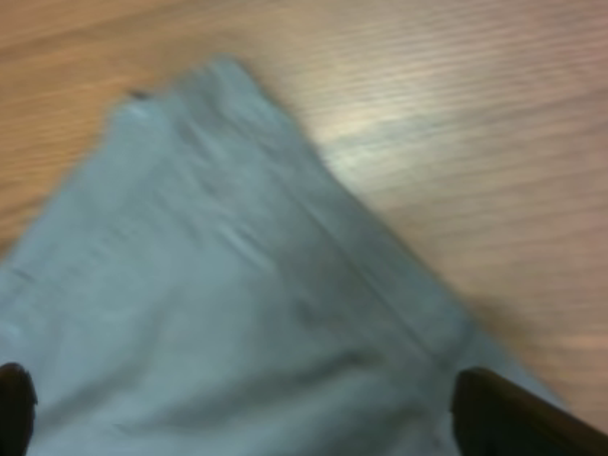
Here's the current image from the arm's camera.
Query: I want to know the distance between the gripper fingertips and the grey cloth at pixel x=241, y=342.
Options: 7.8 in | 11.3 in
Result: 7.8 in
